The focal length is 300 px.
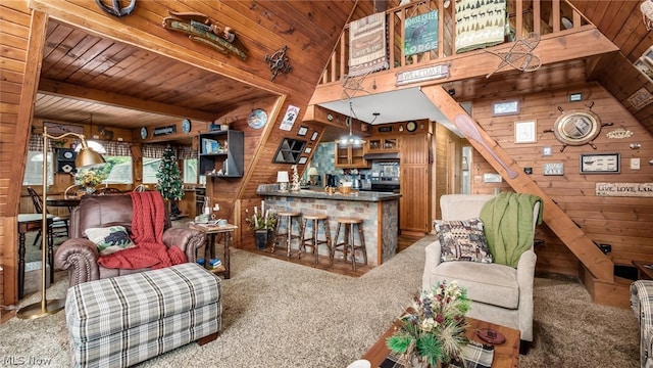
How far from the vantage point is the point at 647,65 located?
89.0 inches

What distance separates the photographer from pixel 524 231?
8.16 feet

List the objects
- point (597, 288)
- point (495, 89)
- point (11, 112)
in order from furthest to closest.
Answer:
point (495, 89) → point (597, 288) → point (11, 112)

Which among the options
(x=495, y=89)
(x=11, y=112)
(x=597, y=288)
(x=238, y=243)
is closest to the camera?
(x=11, y=112)

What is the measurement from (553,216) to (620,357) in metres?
1.48

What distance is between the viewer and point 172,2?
256cm

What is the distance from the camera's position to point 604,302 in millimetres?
2828

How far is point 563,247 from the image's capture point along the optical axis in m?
3.75

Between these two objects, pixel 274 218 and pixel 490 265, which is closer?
pixel 490 265

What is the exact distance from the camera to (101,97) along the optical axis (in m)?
3.88

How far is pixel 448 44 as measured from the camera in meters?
6.23

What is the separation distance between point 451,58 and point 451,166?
14.6 ft

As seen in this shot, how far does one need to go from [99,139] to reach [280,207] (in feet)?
17.3

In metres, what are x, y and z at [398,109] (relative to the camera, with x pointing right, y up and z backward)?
(1.24, 1.28, -5.12)

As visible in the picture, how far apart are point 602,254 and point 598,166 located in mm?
1074

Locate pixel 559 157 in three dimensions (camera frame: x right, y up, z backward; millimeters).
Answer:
(2830, 316, -3604)

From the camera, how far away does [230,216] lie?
5.18 metres

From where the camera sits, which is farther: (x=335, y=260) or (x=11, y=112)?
(x=335, y=260)

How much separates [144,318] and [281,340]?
905mm

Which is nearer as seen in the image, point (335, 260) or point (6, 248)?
point (6, 248)

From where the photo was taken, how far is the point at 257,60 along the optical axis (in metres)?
3.53

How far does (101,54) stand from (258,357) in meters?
3.08

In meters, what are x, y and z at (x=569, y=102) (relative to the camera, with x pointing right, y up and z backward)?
(2.89, 0.96, -3.52)
